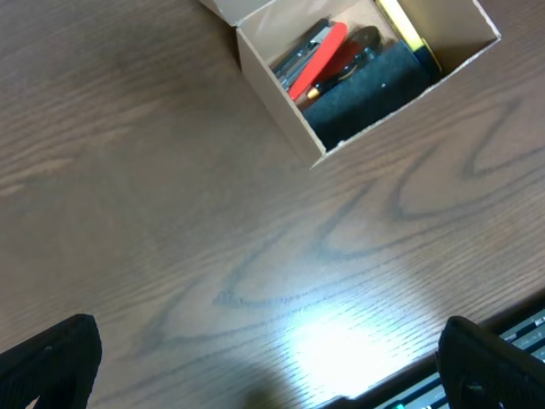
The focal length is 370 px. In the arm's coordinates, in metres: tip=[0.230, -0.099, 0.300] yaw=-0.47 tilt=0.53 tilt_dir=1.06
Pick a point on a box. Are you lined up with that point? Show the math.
Box: at (271, 22)
Spot straight below the gripper: (257, 256)
Gap right in the picture ~ 0.009 m
Gap up in the picture ~ 0.225 m
Picture right, in the arm's axes = (cos(yaw), sin(yaw)) = (cos(-0.47), sin(-0.47)) = (0.892, -0.453)
Picture up, in the arm's axes = (-sin(yaw), cos(yaw)) = (0.453, 0.892)
Move = gap right * picture right + gap up * picture up = 0.009 * (0.892, -0.453) + 0.225 * (0.453, 0.892) = (0.110, 0.197) m
Goal = tip + move = (0.230, -0.099) + (0.110, 0.197) = (0.340, 0.098) m
Distance to move = sqrt(0.110**2 + 0.197**2) = 0.226 m
Lined up (within 0.02 m)? 0.226 >= 0.02, so no
